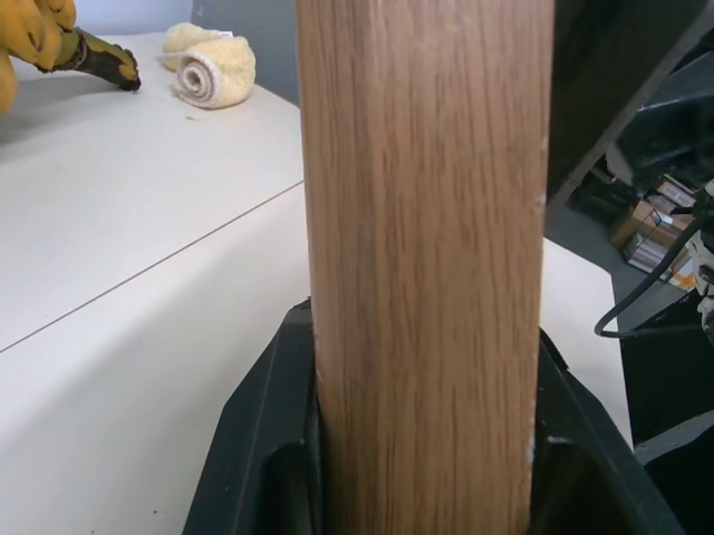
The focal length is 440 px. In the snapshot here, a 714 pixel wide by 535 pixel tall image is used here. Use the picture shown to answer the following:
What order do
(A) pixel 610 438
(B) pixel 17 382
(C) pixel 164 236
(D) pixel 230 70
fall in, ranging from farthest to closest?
1. (D) pixel 230 70
2. (C) pixel 164 236
3. (B) pixel 17 382
4. (A) pixel 610 438

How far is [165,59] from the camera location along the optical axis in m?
0.578

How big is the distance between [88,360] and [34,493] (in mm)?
72

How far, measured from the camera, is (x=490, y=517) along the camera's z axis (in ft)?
0.199

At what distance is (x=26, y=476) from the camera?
0.195m

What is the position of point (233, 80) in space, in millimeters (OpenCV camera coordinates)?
(-149, -236, 546)

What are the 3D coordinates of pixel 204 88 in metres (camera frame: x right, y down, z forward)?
(-0.177, -0.216, 0.520)

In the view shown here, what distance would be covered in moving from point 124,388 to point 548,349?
0.234 meters

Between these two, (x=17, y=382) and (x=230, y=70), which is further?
(x=230, y=70)

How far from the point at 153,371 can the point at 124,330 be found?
0.115 ft

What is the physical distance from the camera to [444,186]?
57 mm

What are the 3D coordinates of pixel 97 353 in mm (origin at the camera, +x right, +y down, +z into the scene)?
(-146, 48, 250)

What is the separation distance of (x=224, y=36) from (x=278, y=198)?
271 millimetres

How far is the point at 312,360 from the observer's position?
71mm

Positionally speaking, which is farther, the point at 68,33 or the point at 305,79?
the point at 68,33

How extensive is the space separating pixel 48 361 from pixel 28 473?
0.061 metres

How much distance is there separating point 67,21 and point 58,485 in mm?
351

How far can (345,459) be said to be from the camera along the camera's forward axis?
6.2 centimetres

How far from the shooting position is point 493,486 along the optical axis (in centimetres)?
6.0

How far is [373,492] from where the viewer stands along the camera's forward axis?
6.0cm

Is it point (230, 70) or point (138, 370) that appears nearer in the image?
point (138, 370)

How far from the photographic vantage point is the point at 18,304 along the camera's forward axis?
255 millimetres

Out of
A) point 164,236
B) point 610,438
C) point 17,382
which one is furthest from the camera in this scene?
point 164,236
